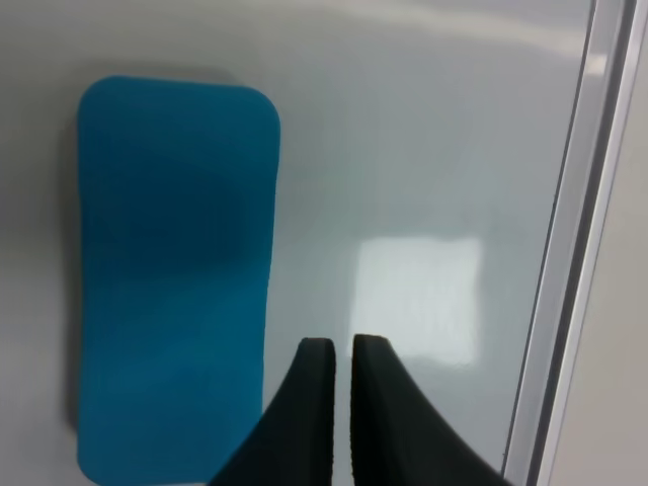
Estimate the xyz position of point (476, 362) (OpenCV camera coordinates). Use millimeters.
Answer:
(55, 43, 225)

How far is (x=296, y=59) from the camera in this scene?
0.190 meters

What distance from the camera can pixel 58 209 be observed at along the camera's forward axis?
0.604ft

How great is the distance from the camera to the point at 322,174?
19.9cm

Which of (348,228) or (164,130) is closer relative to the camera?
(164,130)

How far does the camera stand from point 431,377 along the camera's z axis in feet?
0.731

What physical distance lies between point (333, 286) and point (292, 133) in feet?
0.172

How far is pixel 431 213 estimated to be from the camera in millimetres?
210

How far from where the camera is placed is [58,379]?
19.3 centimetres

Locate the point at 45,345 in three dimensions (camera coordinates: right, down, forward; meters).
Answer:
(-0.086, 0.031, 0.190)

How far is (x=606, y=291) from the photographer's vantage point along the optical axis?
0.231 meters

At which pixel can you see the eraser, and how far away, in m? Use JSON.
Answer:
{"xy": [172, 274], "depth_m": 0.175}

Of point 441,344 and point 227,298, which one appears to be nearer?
point 227,298

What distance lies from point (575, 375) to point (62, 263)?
18.7cm

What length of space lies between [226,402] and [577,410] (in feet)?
0.461

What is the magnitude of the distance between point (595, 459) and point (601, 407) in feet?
0.074

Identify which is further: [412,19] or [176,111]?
[412,19]

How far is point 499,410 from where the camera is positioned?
9.14 inches
